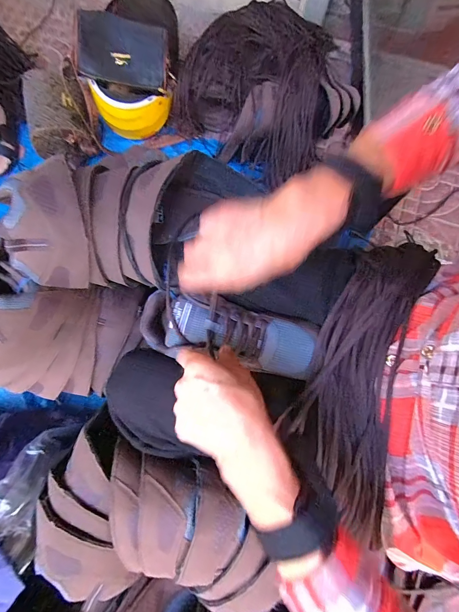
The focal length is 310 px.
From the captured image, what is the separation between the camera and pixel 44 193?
0.329m

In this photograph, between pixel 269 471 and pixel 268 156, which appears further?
pixel 268 156

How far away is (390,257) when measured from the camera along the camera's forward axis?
0.389 meters

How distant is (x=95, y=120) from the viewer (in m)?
0.838

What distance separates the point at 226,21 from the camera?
0.754 metres

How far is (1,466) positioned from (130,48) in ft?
3.028

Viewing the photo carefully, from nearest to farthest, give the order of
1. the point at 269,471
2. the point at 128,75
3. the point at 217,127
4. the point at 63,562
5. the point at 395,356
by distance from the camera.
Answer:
the point at 269,471, the point at 395,356, the point at 63,562, the point at 128,75, the point at 217,127

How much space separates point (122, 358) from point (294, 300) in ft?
0.800

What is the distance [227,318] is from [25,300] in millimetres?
230

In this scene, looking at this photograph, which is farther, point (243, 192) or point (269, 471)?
point (243, 192)

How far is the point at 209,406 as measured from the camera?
0.261 meters

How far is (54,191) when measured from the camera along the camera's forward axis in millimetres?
334

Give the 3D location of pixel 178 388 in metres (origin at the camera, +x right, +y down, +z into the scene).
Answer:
(-0.046, 0.073, 0.279)

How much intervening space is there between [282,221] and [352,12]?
124.9 centimetres

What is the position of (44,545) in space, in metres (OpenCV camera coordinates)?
(-0.217, 0.279, 0.378)

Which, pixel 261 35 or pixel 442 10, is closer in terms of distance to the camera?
pixel 261 35

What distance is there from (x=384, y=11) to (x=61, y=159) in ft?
4.351

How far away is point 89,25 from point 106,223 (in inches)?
26.31

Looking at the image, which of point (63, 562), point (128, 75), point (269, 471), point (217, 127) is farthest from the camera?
point (217, 127)

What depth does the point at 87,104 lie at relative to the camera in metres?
0.817

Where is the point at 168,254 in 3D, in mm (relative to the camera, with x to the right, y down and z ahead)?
(-79, -69, 397)

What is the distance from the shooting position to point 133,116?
0.782 m

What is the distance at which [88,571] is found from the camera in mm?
377
